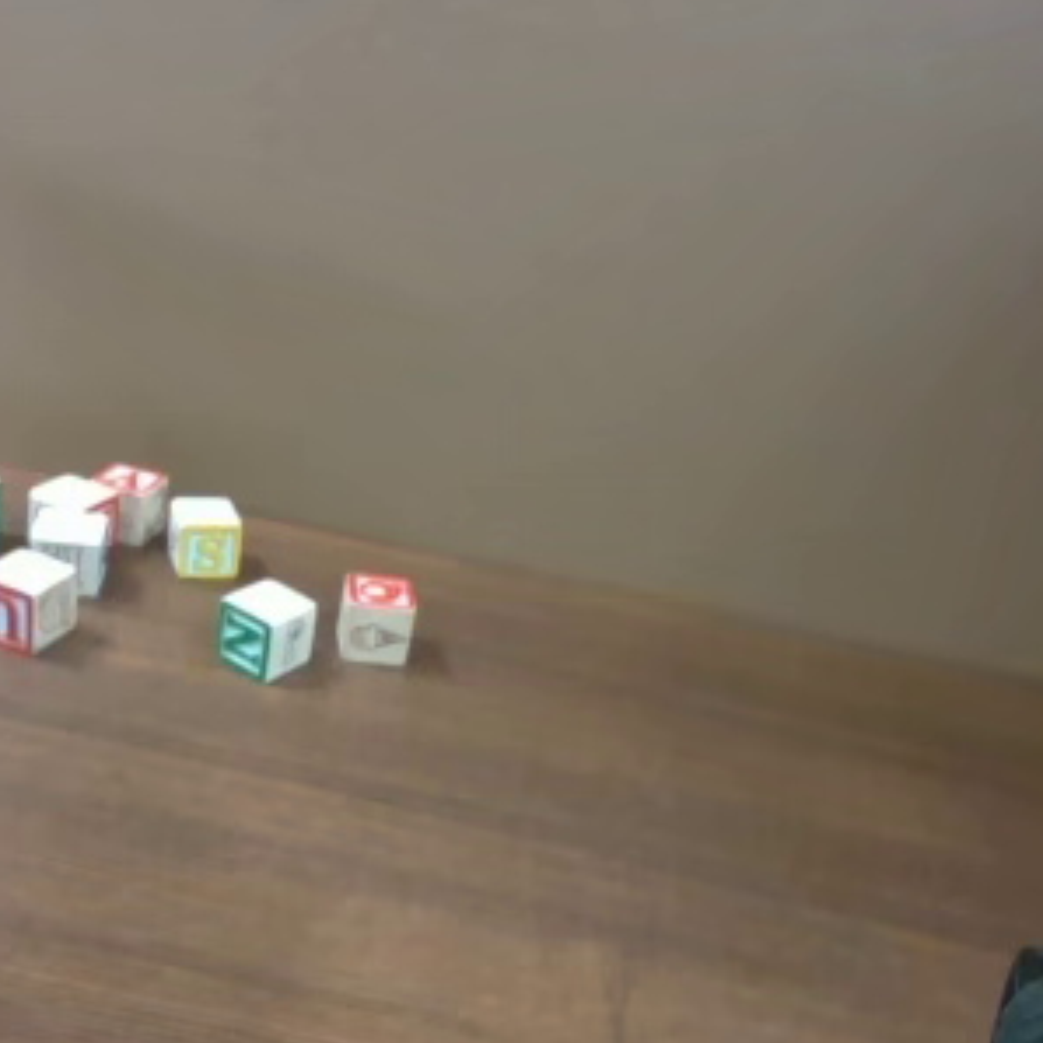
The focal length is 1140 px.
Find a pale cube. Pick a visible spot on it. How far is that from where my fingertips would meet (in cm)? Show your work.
Where the fingertips would meet: at (445, 1001), depth ≈ 9.5 cm
Pale cube: at (267, 621), depth ≈ 46.6 cm
Forward = object depth − fingertip depth = 46.6 − 9.5 = 37.1 cm
Right of the fingertips ≈ -7.4 cm
Down from the fingertips ≈ -2.0 cm
Total distance = √(forward² + right² + down²) = √(37.1² + (-7.4)² + (-2.0)²) = 37.9 cm
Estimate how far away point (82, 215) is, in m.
0.569
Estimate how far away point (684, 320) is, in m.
0.570
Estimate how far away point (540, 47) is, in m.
0.521
